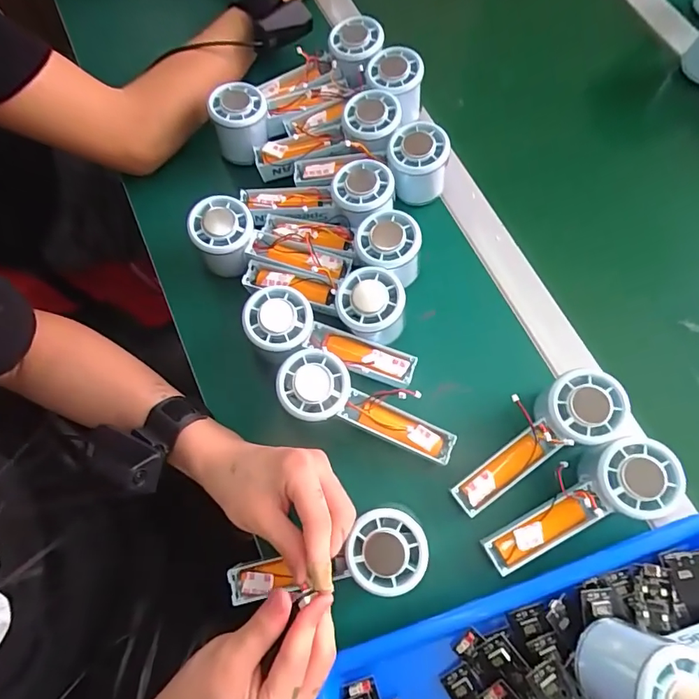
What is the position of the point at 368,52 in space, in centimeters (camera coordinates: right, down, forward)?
(2.0, -30.5, 48.5)

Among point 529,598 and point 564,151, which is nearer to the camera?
point 529,598

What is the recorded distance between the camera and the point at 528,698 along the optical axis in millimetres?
328

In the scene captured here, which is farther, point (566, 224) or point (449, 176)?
point (566, 224)

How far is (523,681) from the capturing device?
32.9 centimetres

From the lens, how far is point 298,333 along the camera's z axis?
39.6 cm

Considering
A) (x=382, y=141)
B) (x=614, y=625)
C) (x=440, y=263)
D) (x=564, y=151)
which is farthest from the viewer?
(x=564, y=151)

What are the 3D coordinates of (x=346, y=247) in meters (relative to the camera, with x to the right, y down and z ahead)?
(-0.003, -0.095, 0.438)

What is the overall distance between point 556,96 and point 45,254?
4.335ft

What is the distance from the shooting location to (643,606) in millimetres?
336

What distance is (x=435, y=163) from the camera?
1.442 ft

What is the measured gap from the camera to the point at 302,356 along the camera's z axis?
1.249 feet

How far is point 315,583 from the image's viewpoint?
1.001ft

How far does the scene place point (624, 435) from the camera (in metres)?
0.352

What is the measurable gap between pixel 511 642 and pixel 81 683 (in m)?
0.334

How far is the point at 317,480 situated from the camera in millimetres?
329

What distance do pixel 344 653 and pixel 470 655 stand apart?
0.305 ft

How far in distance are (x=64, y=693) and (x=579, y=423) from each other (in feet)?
1.467

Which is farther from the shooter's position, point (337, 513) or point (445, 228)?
point (445, 228)

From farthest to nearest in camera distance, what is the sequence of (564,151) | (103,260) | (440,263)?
(564,151), (103,260), (440,263)

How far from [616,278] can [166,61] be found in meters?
1.185

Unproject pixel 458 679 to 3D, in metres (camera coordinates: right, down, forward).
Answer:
(0.079, 0.238, 0.341)

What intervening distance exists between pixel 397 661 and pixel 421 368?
27.4 centimetres
